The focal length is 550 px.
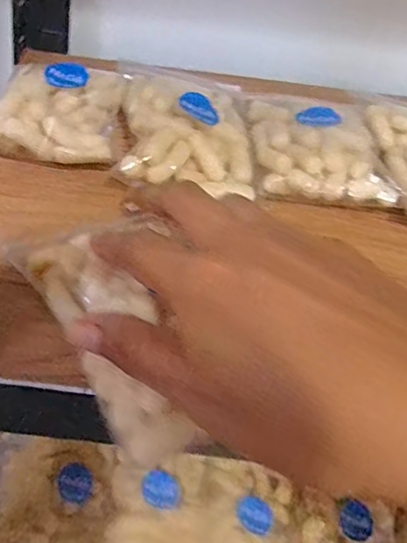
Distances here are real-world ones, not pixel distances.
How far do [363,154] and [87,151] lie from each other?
0.563 ft

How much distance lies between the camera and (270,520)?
1.665ft

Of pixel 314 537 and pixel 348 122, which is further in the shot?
pixel 314 537

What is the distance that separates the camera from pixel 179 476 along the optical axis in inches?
19.83

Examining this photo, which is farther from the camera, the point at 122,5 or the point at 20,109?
the point at 122,5

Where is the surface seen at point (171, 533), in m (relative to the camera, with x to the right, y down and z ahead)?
(-0.029, 0.199, 0.474)

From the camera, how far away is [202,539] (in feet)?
1.569

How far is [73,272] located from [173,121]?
4.98 inches

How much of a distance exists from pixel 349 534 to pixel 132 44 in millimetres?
458

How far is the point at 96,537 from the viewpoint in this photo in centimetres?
46.9

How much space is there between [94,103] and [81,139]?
4.5 cm

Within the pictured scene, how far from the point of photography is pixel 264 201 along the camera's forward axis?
338mm

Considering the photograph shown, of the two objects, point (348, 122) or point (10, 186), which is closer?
point (10, 186)

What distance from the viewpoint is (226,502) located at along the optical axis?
1.657 ft

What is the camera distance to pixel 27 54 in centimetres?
40.2

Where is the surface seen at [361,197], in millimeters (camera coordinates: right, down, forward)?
(91, -46, 338)

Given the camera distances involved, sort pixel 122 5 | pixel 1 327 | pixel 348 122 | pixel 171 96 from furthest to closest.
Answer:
pixel 122 5 → pixel 348 122 → pixel 171 96 → pixel 1 327

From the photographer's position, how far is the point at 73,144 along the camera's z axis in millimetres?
308

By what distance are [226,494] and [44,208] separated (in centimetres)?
31.6

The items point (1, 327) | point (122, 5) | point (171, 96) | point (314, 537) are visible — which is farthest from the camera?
point (314, 537)

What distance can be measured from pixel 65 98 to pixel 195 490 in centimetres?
34.2

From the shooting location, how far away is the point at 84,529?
46.9 centimetres

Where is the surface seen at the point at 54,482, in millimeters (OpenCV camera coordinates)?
(-124, 168, 474)
